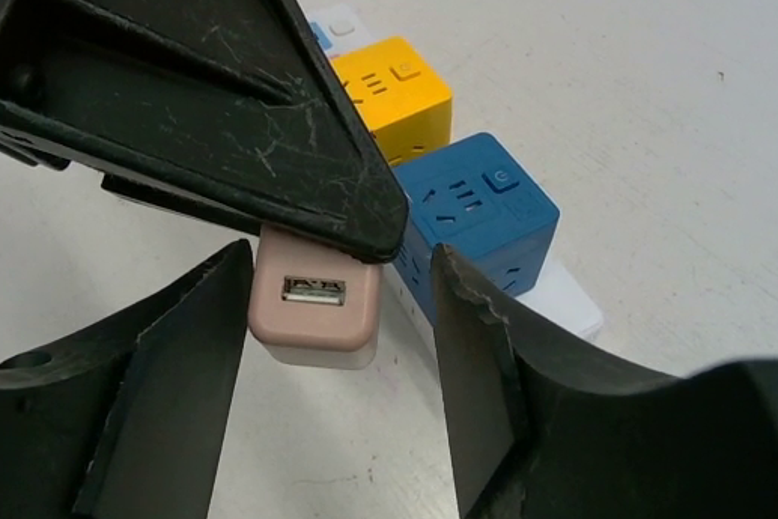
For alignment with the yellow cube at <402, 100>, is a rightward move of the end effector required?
Yes.
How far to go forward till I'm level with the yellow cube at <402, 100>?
5.6 inches.
